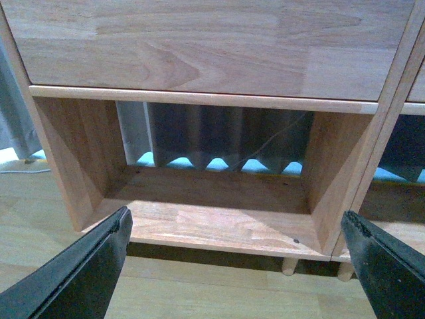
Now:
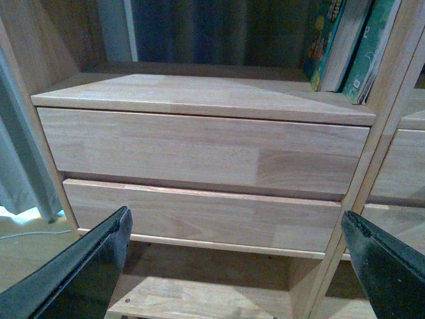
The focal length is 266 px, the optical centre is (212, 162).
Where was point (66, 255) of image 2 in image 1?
on the gripper
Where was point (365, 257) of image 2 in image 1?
on the gripper
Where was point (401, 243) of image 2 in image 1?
on the gripper
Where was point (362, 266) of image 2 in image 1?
on the gripper
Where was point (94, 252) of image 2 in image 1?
on the gripper
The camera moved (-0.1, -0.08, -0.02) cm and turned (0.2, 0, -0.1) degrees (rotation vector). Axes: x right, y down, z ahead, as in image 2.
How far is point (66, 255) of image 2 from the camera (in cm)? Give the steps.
In image 1: it moves with the camera, so can't triangulate
Depth by eye ≈ 7.2 cm
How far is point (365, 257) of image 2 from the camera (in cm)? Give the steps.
In image 1: it moves with the camera, so can't triangulate
Depth by eye ≈ 8.7 cm
